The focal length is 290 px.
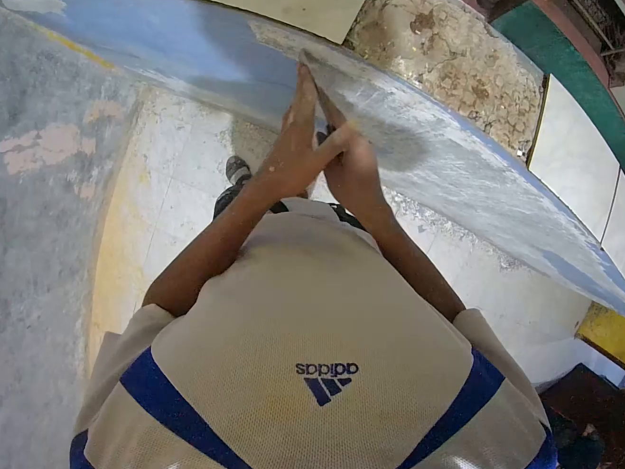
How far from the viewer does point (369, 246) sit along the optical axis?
1.181 ft

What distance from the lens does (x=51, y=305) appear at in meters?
1.056

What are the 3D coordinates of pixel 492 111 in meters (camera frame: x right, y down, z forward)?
(0.241, -0.161, 0.310)

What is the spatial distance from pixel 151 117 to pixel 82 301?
48.32 inches

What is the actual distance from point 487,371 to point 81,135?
1.474 metres

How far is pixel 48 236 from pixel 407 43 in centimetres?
149.7

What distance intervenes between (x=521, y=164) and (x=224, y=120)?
1.424 metres

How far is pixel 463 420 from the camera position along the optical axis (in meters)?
0.152

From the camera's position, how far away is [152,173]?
4.682 ft

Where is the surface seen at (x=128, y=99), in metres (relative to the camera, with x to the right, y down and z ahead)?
(-0.938, -0.683, 1.161)

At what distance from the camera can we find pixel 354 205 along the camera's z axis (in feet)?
1.154

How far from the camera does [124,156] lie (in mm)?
1375

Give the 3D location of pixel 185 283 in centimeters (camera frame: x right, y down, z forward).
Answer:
(-15.4, 6.0, 32.8)

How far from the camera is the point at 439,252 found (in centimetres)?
169.8

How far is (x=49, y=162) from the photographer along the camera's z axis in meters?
0.774

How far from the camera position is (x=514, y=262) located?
5.697 ft

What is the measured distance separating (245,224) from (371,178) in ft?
0.527
